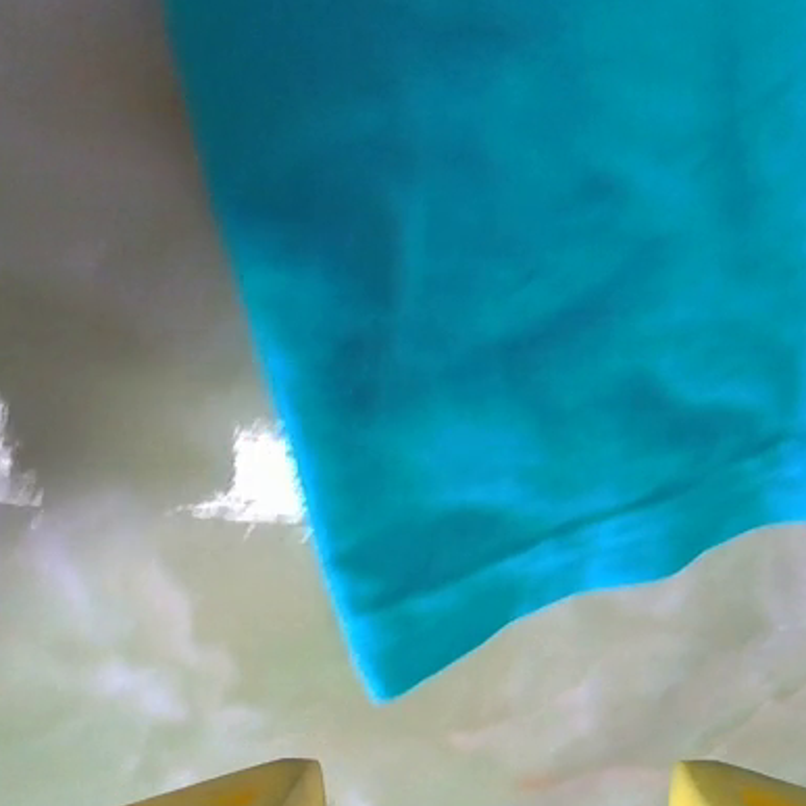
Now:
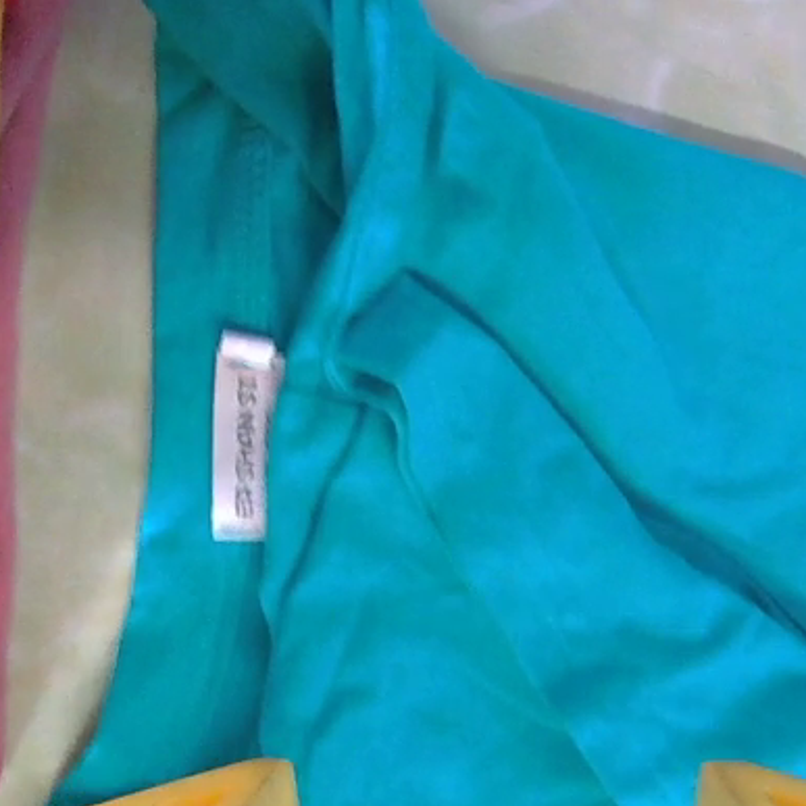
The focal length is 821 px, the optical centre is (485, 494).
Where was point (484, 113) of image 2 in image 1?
out of view
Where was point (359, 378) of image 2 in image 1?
out of view
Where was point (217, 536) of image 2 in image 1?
out of view
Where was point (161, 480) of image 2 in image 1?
out of view
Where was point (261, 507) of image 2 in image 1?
out of view
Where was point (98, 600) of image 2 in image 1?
out of view
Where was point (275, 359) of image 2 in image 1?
out of view
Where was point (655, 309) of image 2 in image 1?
out of view
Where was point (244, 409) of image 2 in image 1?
out of view
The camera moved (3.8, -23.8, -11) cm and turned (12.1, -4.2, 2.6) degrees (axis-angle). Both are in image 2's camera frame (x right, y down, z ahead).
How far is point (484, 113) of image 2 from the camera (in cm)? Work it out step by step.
Match in image 1: out of view, so can't triangulate
Depth ≈ 15.6 cm
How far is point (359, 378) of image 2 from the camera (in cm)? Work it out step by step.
Match in image 1: out of view, so can't triangulate
Depth ≈ 16.6 cm
